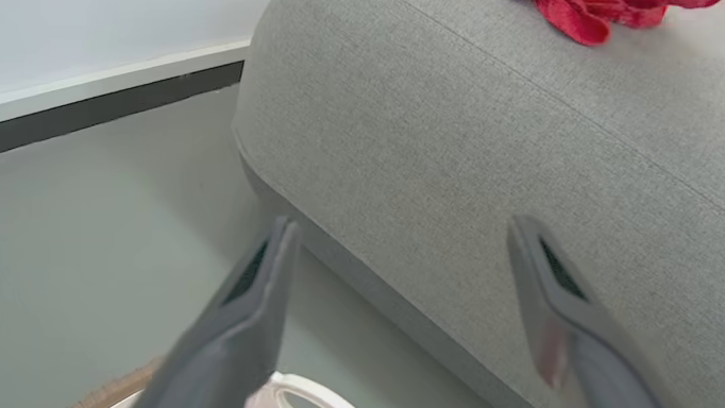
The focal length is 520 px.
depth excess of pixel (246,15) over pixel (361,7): 0.333 m
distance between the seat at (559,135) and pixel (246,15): 0.536 m
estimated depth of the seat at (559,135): 0.350 m
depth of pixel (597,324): 0.076 m
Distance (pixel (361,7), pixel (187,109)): 0.406 m
